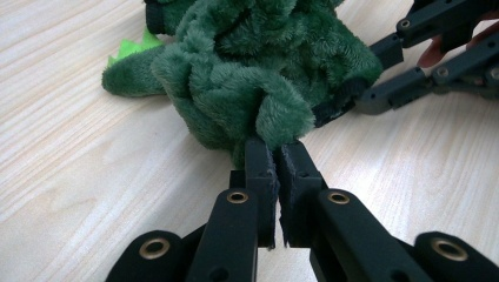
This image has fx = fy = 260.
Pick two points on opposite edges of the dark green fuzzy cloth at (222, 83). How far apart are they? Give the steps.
Physical size ~ 17.7 cm
Edge pixels: (102, 83), (372, 83)
Apparent size = 372 - 102 = 270 px
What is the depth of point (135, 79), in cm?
16.4
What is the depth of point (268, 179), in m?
0.078
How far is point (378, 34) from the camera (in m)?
0.238
